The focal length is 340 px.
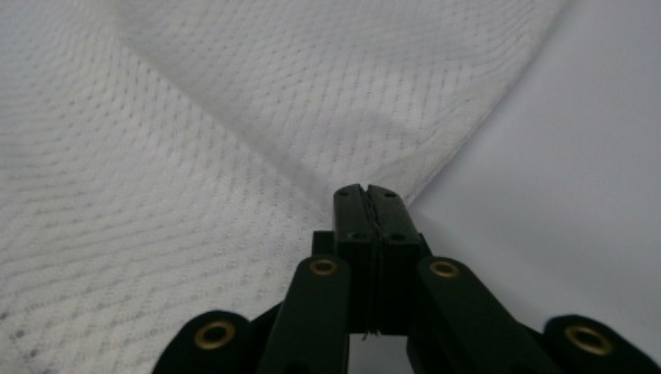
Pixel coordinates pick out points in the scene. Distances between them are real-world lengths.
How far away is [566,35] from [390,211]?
6.01 inches

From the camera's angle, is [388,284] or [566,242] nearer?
[388,284]

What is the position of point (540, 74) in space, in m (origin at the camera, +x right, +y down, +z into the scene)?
(0.099, -0.053, 0.158)

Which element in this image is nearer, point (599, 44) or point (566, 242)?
point (566, 242)

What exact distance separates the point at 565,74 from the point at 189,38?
0.617 feet

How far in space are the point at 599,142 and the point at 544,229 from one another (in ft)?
0.159

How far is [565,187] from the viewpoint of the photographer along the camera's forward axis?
5.15 inches

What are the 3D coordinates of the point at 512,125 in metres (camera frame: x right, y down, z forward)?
(0.079, -0.027, 0.147)

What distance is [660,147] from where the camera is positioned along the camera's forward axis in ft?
0.443

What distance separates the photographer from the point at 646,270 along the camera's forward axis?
0.115 m

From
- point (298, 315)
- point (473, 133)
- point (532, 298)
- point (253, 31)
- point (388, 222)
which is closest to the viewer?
point (298, 315)

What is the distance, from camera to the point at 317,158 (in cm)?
14.6

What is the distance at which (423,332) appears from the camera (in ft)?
0.234

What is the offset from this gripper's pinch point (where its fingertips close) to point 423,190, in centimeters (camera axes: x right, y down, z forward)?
(2.6, -0.5, 1.4)

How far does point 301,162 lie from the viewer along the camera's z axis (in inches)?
5.83

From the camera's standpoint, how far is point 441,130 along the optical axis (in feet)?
0.474

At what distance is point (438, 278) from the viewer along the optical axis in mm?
69

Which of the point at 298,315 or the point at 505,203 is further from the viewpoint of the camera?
the point at 505,203

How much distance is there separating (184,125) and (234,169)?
0.119ft

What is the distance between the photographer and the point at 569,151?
5.42 inches

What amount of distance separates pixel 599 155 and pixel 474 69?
66mm

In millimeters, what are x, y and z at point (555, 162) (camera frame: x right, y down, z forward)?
(91, -10, 136)

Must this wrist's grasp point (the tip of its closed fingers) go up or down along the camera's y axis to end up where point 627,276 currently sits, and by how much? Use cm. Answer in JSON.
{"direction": "down", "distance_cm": 2.4}

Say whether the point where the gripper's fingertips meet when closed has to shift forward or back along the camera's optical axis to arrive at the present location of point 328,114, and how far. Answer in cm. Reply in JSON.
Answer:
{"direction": "forward", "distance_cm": 4.6}

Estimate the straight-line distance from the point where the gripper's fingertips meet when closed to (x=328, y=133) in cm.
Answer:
5.0

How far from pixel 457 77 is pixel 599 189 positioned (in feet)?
0.253

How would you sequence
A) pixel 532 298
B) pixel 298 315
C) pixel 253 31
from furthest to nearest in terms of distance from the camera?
1. pixel 253 31
2. pixel 532 298
3. pixel 298 315
